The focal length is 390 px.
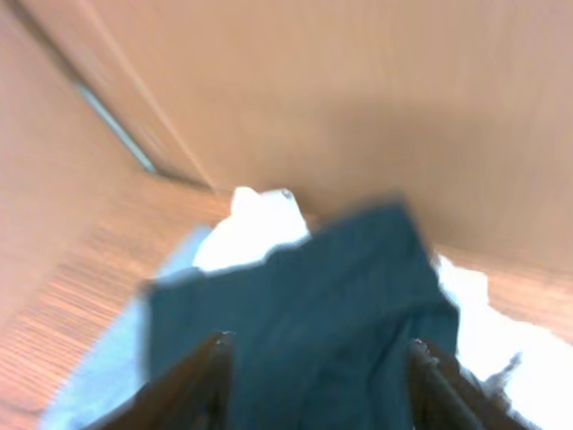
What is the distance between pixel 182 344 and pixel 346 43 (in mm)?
195

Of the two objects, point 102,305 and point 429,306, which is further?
point 102,305

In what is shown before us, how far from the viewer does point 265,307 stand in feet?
0.719

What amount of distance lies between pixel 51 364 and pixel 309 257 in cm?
28.9

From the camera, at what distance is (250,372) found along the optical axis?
210 mm

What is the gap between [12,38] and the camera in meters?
0.353

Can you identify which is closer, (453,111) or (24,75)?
(453,111)

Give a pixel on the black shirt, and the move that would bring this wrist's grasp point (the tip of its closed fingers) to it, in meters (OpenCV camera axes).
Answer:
(312, 323), offset (0.006, 0.025, 0.115)

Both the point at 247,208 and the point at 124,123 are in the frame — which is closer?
the point at 247,208

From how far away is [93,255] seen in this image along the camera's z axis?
0.432 metres

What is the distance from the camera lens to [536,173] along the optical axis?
230mm

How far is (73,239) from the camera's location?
44.3cm

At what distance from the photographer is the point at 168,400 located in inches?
2.48

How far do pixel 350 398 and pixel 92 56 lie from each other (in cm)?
32.8

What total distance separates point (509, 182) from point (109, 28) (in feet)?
0.996

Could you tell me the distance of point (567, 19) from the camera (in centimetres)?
15.6

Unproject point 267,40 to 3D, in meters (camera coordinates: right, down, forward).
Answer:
(-0.011, -0.106, 0.237)

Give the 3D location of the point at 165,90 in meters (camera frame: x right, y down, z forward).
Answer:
(-0.098, -0.102, 0.328)
